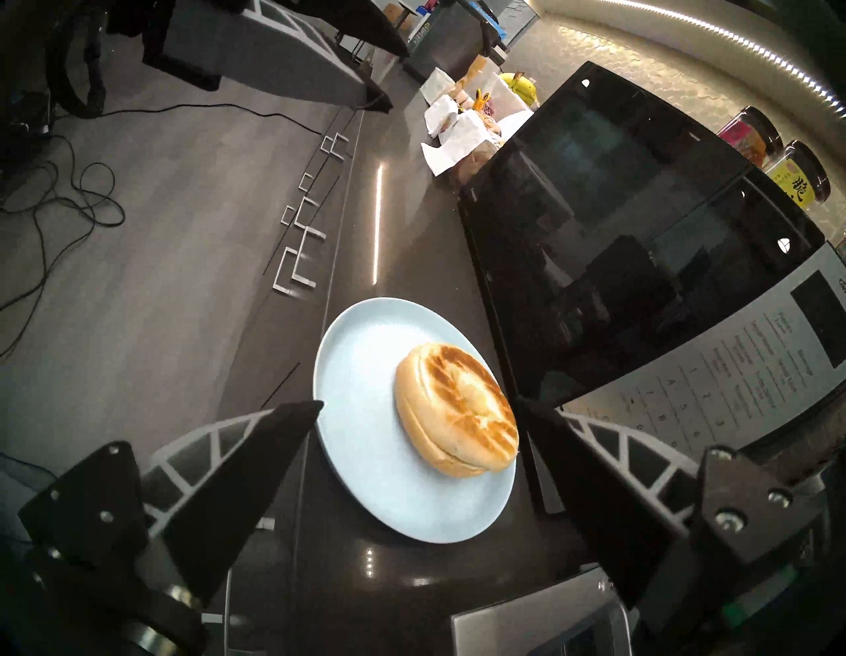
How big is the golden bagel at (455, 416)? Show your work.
True size ≈ 9.9 cm
Endpoints: (418, 345), (485, 472)
Apparent size = sqrt((485 - 418)^2 + (472 - 345)^2) = 144 px
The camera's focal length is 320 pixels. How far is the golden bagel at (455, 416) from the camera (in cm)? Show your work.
Distance = focal length * true size / apparent size = 320 * 9.9 / 144 = 22.0 cm
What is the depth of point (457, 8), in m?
0.95
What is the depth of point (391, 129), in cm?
59.0
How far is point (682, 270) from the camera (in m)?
0.23
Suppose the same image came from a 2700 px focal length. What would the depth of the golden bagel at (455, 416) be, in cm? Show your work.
Distance = focal length * true size / apparent size = 2700 * 9.9 / 144 = 185.6 cm
